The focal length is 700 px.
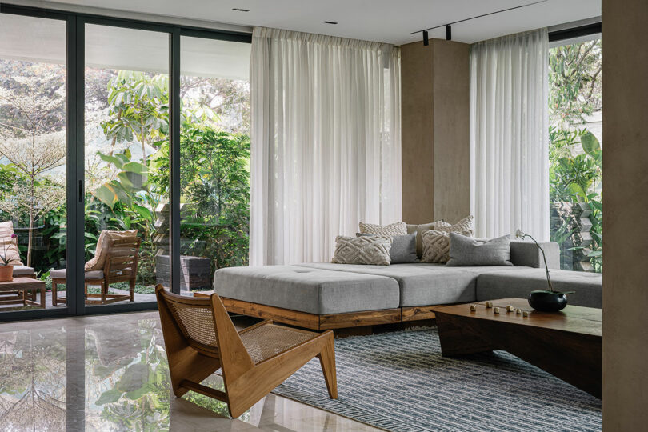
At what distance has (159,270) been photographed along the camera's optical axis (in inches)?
257

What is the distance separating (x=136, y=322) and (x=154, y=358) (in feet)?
5.01

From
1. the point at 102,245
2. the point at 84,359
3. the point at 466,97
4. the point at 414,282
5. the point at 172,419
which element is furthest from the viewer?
the point at 466,97

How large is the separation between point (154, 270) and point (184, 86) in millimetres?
1764

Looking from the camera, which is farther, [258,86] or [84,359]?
[258,86]

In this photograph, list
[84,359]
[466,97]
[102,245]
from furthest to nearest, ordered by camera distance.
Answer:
[466,97], [102,245], [84,359]

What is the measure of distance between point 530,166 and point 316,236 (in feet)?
7.37

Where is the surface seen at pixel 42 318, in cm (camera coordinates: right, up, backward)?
(-239, -87, -600)

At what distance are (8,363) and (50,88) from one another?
2739mm

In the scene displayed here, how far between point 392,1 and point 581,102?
238 centimetres

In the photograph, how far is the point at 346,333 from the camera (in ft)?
16.6

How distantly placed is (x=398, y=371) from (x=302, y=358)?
2.98 ft

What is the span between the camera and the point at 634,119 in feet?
7.32

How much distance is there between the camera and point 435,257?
6371 millimetres

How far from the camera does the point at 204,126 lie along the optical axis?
6.80m

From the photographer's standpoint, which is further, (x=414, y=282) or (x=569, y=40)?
(x=569, y=40)

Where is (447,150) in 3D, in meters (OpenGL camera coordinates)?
(1.29, 0.69, -7.36)

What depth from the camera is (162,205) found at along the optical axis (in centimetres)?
656

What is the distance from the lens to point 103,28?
634 centimetres

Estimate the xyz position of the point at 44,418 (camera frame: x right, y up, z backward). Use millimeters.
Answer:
(-1240, -896, -3125)

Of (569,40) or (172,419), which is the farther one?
(569,40)

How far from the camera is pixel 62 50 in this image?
6117 millimetres

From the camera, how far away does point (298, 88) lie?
7145 mm
